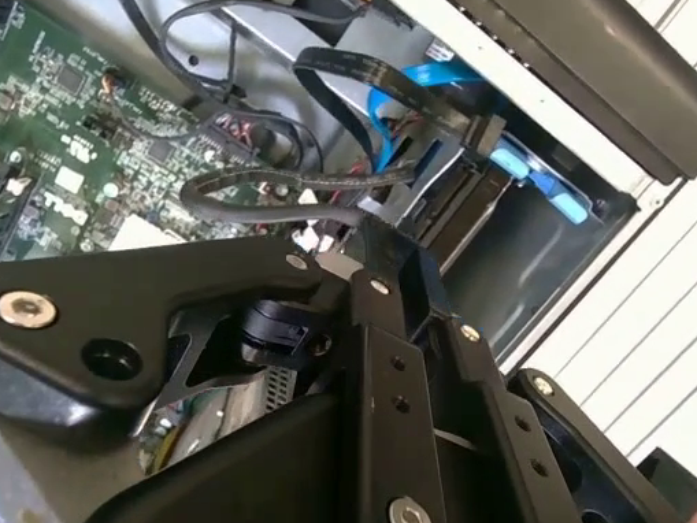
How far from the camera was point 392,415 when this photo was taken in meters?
0.081

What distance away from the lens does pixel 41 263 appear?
0.080 m

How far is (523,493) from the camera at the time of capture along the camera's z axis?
0.254 feet

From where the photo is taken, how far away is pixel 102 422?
0.067 metres

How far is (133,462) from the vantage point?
0.071 m

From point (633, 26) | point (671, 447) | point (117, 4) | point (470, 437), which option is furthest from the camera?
point (671, 447)

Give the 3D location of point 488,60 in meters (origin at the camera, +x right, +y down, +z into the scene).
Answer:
(0.045, -0.065, 0.176)

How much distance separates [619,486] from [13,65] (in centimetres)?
35.0

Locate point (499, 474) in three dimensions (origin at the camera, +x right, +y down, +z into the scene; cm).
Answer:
(2.4, 3.4, 8.4)

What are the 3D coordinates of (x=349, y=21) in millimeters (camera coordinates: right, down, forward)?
(1, -99, 226)

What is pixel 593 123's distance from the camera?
0.186m

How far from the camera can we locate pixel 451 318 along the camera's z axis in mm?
133

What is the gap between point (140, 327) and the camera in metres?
0.078

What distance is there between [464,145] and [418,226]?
4.6 centimetres

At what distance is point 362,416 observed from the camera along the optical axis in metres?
0.079

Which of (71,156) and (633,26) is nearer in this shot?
(633,26)

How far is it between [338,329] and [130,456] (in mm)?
50

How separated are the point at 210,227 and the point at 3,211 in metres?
0.115

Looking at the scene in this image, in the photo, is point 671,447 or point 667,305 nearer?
point 667,305

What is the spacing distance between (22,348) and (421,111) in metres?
0.134

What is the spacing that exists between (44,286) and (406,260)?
9.9 cm

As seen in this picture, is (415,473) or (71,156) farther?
(71,156)

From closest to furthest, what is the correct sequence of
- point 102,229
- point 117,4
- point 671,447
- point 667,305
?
point 117,4 → point 102,229 → point 667,305 → point 671,447
